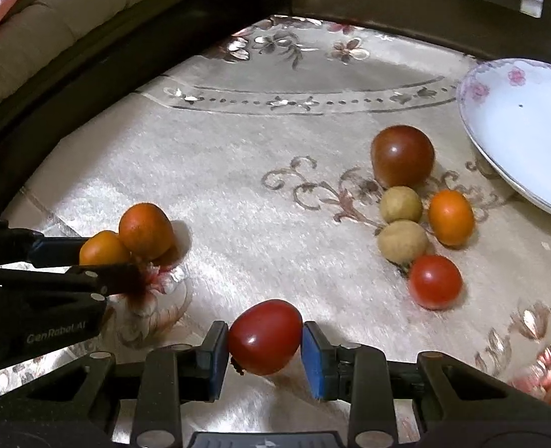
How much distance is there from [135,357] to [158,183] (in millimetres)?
131

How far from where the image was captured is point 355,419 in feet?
0.203

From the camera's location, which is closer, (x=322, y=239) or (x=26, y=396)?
(x=26, y=396)

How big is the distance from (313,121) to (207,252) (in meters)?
0.136

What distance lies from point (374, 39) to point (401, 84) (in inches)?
2.96

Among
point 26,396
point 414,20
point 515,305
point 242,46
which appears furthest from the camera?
point 242,46

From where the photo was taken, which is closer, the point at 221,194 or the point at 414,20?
the point at 221,194

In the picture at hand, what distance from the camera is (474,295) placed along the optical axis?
0.604ft

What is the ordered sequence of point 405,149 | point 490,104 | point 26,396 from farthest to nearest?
point 490,104 → point 405,149 → point 26,396

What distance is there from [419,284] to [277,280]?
8.0cm

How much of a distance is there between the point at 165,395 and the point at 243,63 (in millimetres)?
347

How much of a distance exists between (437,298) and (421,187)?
0.286 feet

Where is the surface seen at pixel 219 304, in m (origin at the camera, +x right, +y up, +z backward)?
(-0.032, -0.046, -0.208)

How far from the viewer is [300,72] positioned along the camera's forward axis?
0.330 meters

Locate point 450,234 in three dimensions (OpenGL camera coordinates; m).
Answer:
(0.098, -0.005, -0.193)

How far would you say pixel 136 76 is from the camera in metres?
0.331

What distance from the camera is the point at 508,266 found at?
18.9 cm

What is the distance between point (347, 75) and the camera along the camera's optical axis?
317 mm

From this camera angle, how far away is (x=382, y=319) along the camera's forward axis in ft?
0.617

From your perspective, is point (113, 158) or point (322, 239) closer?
point (322, 239)

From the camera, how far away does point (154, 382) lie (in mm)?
74

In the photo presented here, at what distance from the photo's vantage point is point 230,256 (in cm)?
22.6

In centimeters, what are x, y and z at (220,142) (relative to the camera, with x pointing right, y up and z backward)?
(-4.3, 6.5, -28.7)
